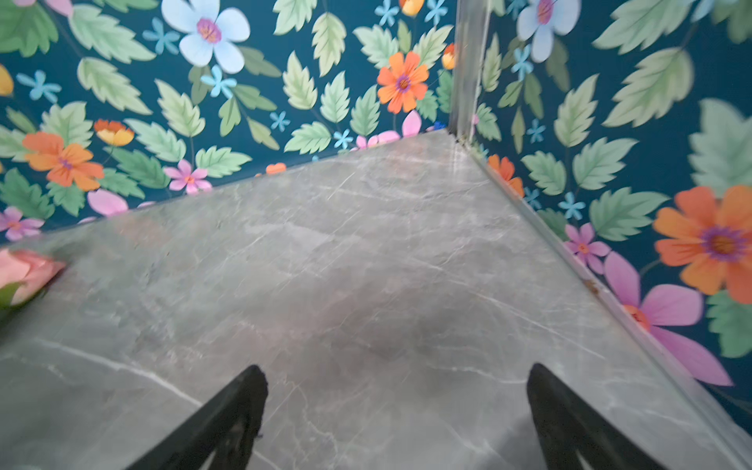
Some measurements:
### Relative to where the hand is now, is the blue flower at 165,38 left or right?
Left

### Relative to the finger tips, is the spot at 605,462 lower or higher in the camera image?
Lower

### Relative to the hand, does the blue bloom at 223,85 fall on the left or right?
Left

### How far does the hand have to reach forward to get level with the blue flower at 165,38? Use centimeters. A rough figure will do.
Approx. 30 cm

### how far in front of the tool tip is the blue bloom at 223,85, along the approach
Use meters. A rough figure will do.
Approx. 0.33 m

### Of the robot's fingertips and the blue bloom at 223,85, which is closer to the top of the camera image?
The blue bloom at 223,85

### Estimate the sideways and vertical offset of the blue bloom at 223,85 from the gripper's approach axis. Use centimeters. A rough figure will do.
Left 22 cm; up 9 cm

